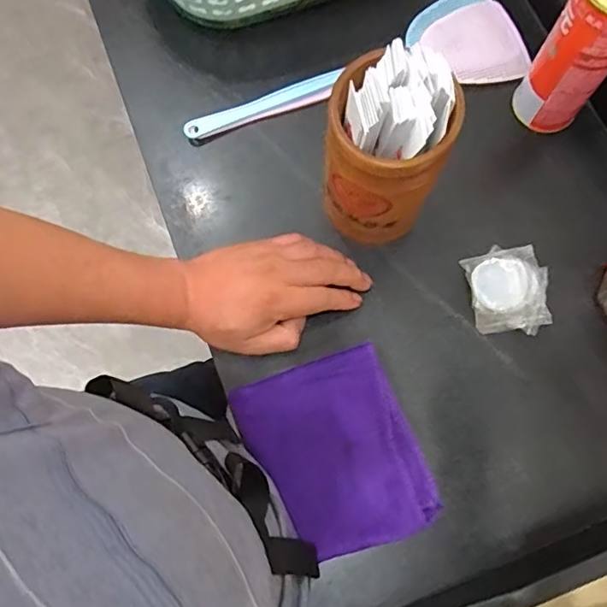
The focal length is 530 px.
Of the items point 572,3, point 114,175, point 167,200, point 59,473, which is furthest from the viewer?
point 114,175

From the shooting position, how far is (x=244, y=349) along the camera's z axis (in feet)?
1.58

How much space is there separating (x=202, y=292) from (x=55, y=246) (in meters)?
0.13

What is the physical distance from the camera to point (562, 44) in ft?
1.54

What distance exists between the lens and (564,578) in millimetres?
398

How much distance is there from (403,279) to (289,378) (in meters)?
0.15

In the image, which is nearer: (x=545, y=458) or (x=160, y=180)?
(x=545, y=458)

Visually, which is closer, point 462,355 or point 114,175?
point 462,355

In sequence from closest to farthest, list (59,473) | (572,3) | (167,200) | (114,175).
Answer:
1. (59,473)
2. (572,3)
3. (167,200)
4. (114,175)

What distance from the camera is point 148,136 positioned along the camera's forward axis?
0.56 metres

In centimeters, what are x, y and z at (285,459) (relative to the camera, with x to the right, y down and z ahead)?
(-1.5, 13.4, 45.8)

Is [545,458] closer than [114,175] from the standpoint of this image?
Yes

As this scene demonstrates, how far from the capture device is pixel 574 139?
56.2cm

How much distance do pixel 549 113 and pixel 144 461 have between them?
49.5 centimetres

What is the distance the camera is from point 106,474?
11.10 inches

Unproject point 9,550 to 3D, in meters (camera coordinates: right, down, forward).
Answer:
(-0.118, 0.099, 0.214)

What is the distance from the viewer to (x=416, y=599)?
455mm

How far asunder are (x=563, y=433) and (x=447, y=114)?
0.30 metres

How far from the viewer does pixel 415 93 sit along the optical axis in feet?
1.25

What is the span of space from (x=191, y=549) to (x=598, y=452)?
377mm

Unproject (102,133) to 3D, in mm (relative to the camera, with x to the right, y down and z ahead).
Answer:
(-579, -488, 1535)

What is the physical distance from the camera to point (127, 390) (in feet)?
1.29

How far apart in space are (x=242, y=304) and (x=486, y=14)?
1.449 feet
